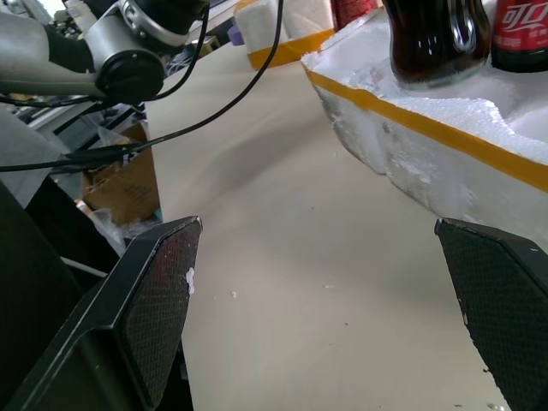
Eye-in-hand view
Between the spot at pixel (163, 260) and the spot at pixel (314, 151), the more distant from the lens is the spot at pixel (314, 151).
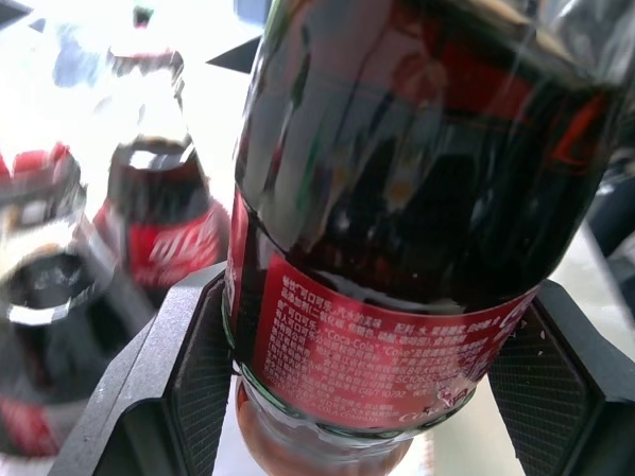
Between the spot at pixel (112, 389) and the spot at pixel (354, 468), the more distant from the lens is the spot at pixel (354, 468).
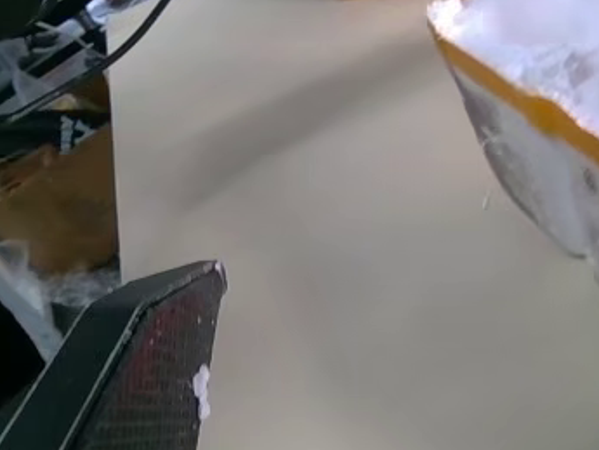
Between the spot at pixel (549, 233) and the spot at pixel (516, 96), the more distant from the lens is the spot at pixel (549, 233).
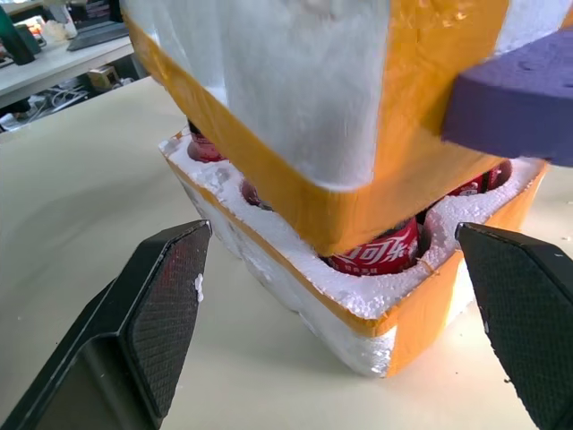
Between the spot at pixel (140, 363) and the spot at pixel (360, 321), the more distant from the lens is the spot at pixel (360, 321).
